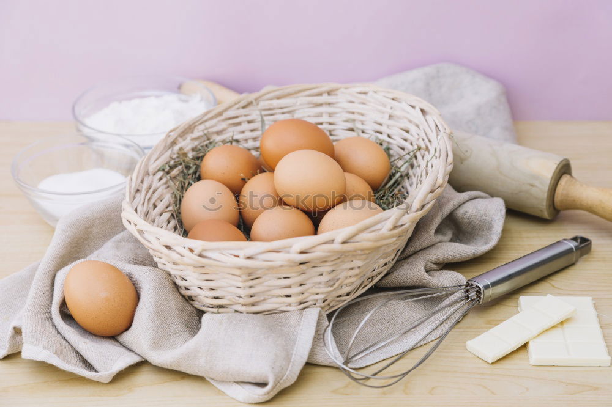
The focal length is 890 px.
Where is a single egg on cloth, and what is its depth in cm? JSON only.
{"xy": [100, 297], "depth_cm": 59.0}
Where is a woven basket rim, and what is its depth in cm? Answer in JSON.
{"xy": [291, 241], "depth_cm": 55.2}
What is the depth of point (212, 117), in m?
0.725
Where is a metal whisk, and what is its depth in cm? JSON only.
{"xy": [444, 309], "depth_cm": 63.0}
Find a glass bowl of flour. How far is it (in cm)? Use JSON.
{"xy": [141, 107], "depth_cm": 84.1}
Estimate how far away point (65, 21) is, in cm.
88.4
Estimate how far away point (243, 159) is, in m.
0.688
